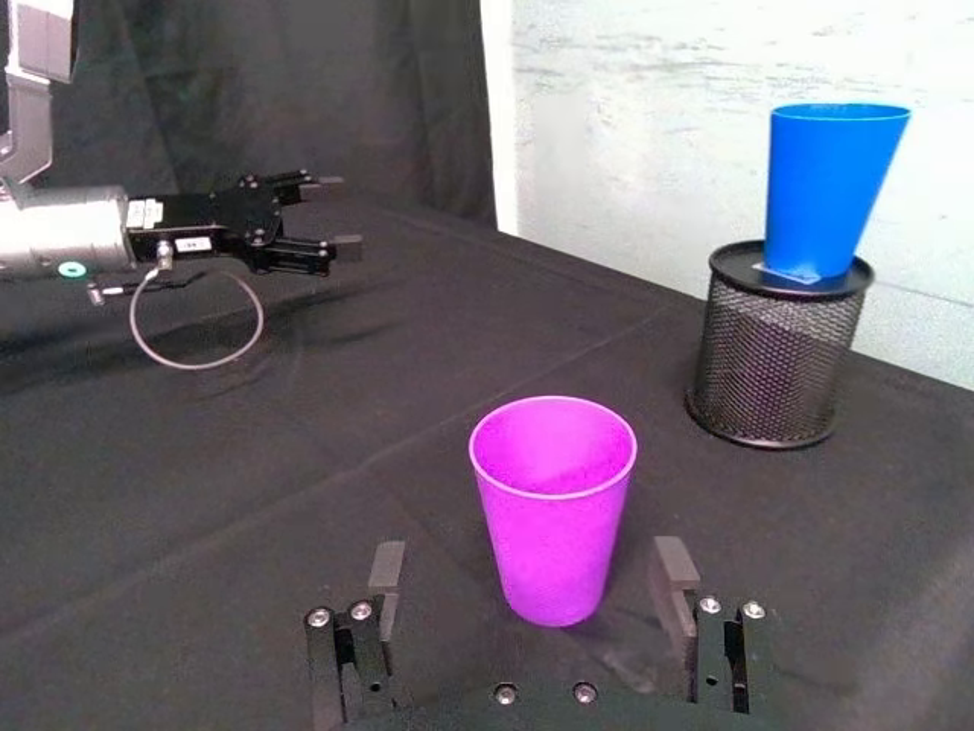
How far from the camera would you say the blue cup at pixel (831, 185) is in cm? Leave out the unit.
=> 29.4
Would a 12 centimeters slot accommodate the purple cup at pixel (554, 510) widthwise? Return a boolean.
=> true
Find the real distance, not the image one, between the blue cup at pixel (831, 185) and the purple cup at pixel (554, 510). Use cm. Leave out the unit.
=> 22.1
what is distance of the purple cup at pixel (554, 510) to the camera
Use cm. Leave out the unit.
=> 20.5
